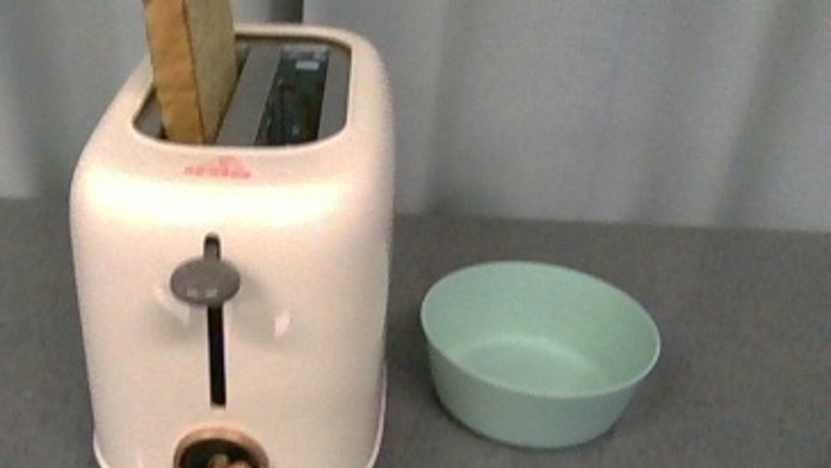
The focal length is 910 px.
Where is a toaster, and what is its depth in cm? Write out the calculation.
Location: (234, 254)
Edges: (76, 269), (386, 269)
Size in the image = 386 - 76 = 310 px
Real size ≈ 12.0 cm
Depth = focal length * real size / size in the image = 910 * 12.0 / 310 = 35.2 cm
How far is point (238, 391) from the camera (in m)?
0.356
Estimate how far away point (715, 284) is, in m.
0.601
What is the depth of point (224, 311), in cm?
33.4
